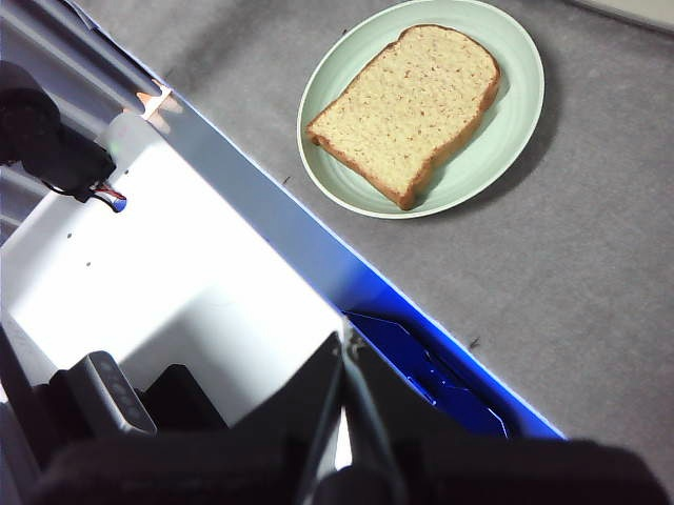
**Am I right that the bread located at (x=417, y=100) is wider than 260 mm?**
no

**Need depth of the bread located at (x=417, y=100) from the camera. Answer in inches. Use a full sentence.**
The estimated depth of the bread located at (x=417, y=100) from the camera is 15.0 in.

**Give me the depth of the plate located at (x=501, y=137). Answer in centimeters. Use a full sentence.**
The camera sees the plate located at (x=501, y=137) at a depth of 36.7 cm.

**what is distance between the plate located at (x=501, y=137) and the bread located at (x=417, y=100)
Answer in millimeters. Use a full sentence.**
The segment joining the plate located at (x=501, y=137) and the bread located at (x=417, y=100) has a length of 72 mm.

